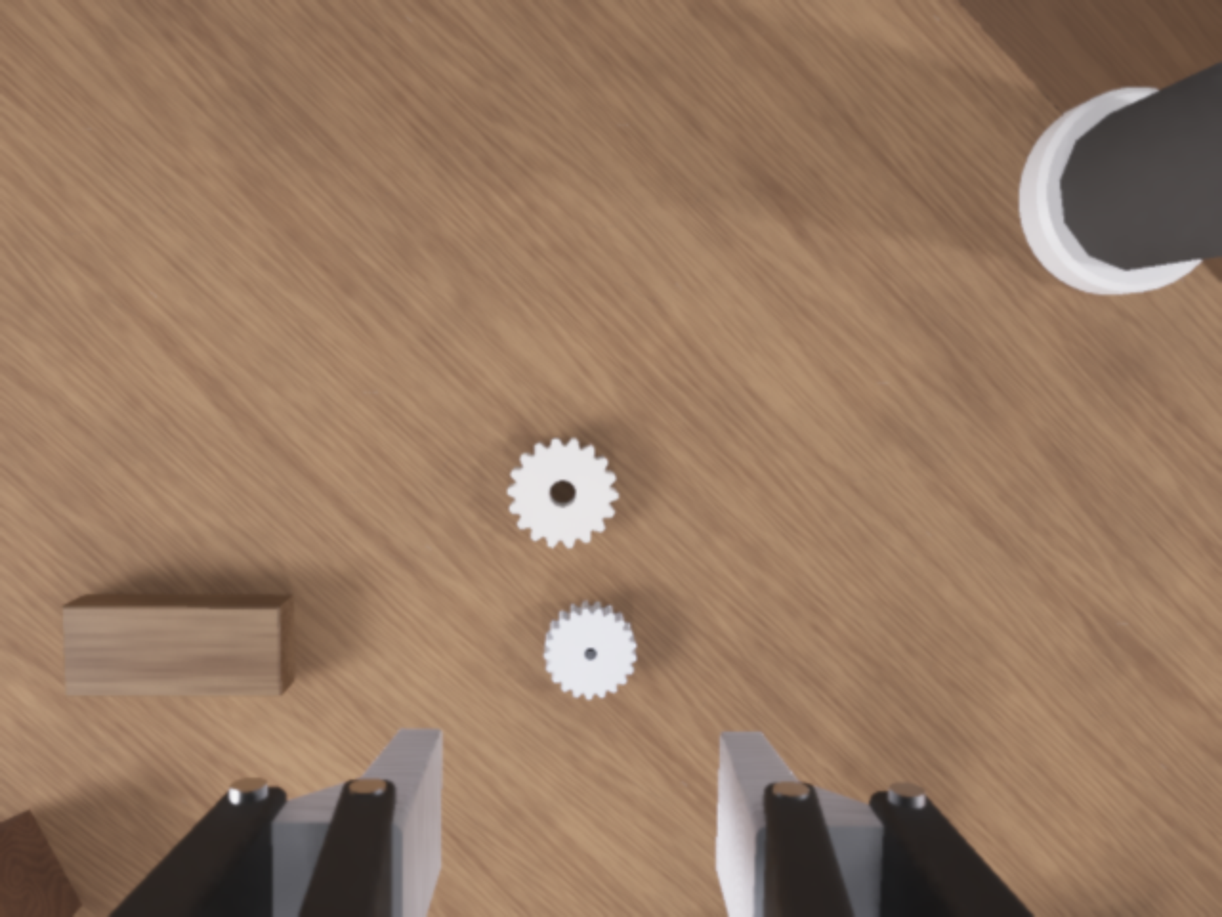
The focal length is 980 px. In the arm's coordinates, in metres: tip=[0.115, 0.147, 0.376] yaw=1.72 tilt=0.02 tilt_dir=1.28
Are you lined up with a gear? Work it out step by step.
Gear: at (566, 514)
Going straight down, the gripper lands at: (571, 517)
Offset right in the picture ≈ -0.003 m
Offset up in the picture ≈ 0.001 m
Picture right, in the arm's axes = (cos(yaw), sin(yaw)) = (cos(1.72), sin(1.72)) = (-0.149, 0.989)
Picture up, in the arm's axes = (-sin(yaw), cos(yaw)) = (-0.989, -0.149)
Move = offset right * picture right + offset up * picture up = -0.003 * (-0.149, 0.989) + 0.001 * (-0.989, -0.149) = (-0.001, -0.003) m
Target = tip + move = (0.115, 0.147) + (-0.001, -0.003) = (0.114, 0.144) m
Distance to move = sqrt((-0.001)^2 + (-0.003)^2) = 0.003 m
Lined up (within 0.02 m)? 0.003 < 0.02, so yes
